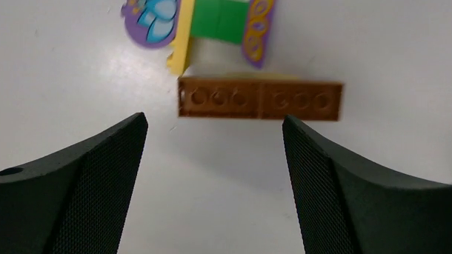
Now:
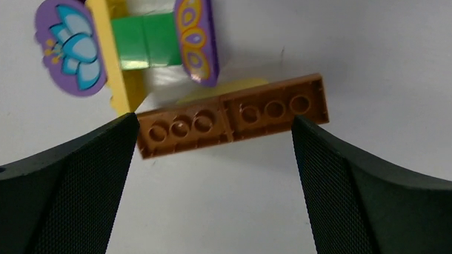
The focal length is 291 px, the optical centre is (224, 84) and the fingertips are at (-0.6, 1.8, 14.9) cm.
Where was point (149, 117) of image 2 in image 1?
[195, 81]
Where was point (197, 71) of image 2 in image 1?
[252, 52]
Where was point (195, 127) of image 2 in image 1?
[233, 99]
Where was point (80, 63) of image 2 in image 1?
[155, 19]
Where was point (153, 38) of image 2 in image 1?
[226, 16]
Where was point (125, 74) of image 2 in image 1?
[190, 39]
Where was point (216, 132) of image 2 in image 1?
[249, 108]
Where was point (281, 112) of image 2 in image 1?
[305, 104]
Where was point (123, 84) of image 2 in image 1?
[185, 47]
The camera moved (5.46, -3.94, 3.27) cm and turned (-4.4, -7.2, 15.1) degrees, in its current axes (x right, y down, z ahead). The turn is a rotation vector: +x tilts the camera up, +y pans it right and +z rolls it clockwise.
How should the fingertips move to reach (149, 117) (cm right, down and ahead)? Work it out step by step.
Match in image 1: (195, 81)
Lens distortion: small
Without the rotation = (195, 81) rotated by (4.4, 7.2, -15.1) degrees = (229, 62)
Disparity in x = 229 − 149 = 80 px
Pixels from centre = 229 − 224 = 5 px
Depth = (focal length × move right − pixels from centre × move ahead) ÷ disparity = (291 × 5.46 − 5 × 3.27) ÷ 80 = (1588.86 − 16.35) ÷ 80 = 1572.51 ÷ 80 = 19.7 cm
Right of the camera = (x − centre x) × depth ÷ focal length = (149 − 224) × 19.7 ÷ 291 = -5.1 cm
Down from the camera = (y − centre y) × depth ÷ focal length = (117 − 84) × 19.7 ÷ 291 = 2.2 cm
Offset = (right, down, depth) − fingertips = (-5.1, 2.2, 19.7) − (-0.6, 1.8, 14.9) = (-4.5, 0.4, 4.8) cm
Between the fingers? no
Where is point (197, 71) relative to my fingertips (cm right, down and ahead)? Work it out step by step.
Match in image 1: (252, 52)
Lens distortion: small
Without the rotation = (252, 52) rotated by (4.4, 7.2, -15.1) degrees = (277, 17)
Disparity in x = 277 − 197 = 80 px
Pixels from centre = 277 − 224 = 53 px
Depth = (focal length × move right − pixels from centre × move ahead) ÷ disparity = (291 × 5.46 − 53 × 3.27) ÷ 80 = (1588.86 − 173.31) ÷ 80 = 1415.55 ÷ 80 = 17.7 cm
Right of the camera = (x − centre x) × depth ÷ focal length = (197 − 224) × 17.7 ÷ 291 = -1.6 cm
Down from the camera = (y − centre y) × depth ÷ focal length = (71 − 84) × 17.7 ÷ 291 = -0.8 cm
Offset = (right, down, depth) − fingertips = (-1.6, -0.8, 17.7) − (-0.6, 1.8, 14.9) = (-1.0, -2.6, 2.8) cm
Between the fingers? no
